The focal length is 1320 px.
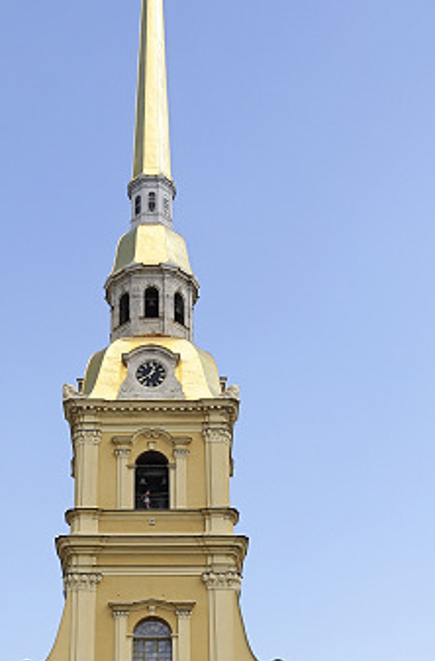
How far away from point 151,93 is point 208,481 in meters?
20.1

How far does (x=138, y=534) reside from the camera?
43.0m

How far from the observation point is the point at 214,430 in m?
45.5

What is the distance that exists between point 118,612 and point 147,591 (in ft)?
4.14

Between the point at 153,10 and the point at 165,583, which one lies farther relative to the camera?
the point at 153,10

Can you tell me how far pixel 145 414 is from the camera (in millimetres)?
45776

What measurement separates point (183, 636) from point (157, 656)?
1046mm

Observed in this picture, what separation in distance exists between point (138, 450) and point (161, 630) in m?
6.61

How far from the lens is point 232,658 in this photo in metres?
40.9

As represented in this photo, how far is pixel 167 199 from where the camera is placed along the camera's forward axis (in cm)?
5489

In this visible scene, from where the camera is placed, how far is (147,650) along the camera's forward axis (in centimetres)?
4140

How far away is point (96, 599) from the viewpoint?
42.0m

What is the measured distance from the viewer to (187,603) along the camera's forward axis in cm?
4188

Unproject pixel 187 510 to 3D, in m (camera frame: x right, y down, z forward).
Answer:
(-1.01, 6.00, 43.65)

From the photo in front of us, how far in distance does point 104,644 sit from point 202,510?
5.62 metres

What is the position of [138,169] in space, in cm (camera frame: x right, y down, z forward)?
(-330, -653, 5567)

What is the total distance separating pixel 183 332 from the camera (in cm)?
5042

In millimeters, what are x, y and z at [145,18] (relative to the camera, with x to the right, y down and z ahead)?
(-3202, -13537, 60336)

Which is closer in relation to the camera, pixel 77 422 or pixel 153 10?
pixel 77 422

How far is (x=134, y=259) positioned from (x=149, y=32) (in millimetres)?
13135
